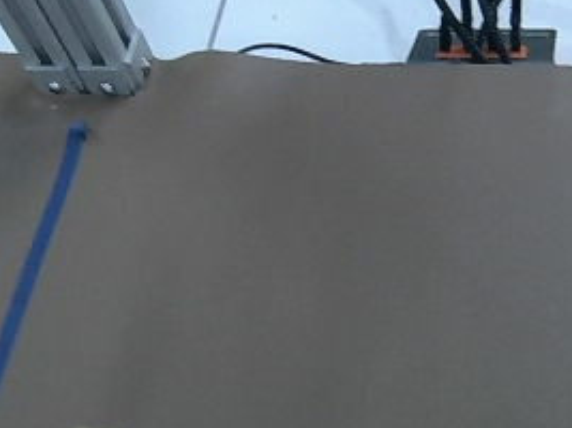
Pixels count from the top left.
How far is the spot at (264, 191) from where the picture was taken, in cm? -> 54.1 centimetres or so.
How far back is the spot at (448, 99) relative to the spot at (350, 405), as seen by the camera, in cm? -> My estimate is 9.4 centimetres.
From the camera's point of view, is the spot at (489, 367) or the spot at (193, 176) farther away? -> My answer is the spot at (193, 176).
